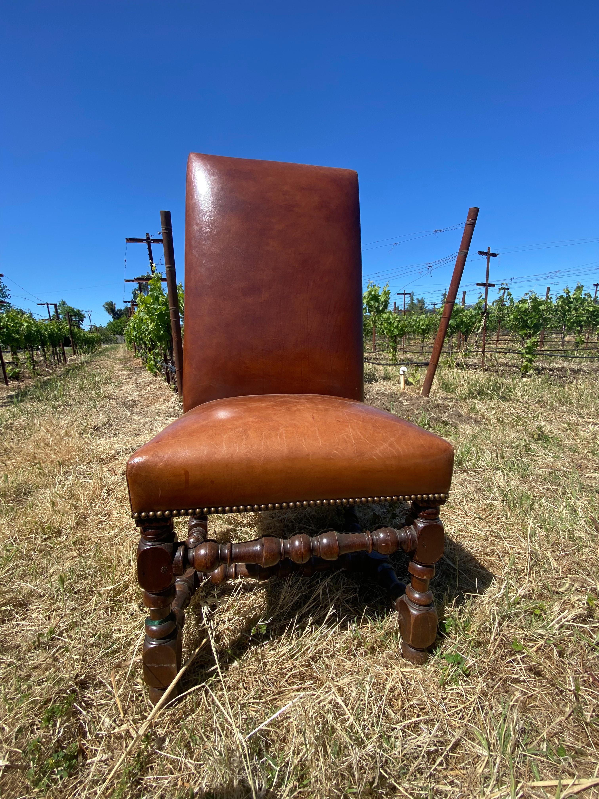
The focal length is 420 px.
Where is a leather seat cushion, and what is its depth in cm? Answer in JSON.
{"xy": [285, 454], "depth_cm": 66.1}
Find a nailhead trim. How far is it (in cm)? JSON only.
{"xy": [285, 506], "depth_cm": 68.6}
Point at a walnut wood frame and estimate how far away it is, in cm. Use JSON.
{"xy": [279, 560], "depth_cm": 70.6}
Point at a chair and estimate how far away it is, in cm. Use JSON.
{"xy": [279, 405], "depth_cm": 78.7}
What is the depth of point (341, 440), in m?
0.685
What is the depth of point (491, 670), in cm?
74.9
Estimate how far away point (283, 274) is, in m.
1.007
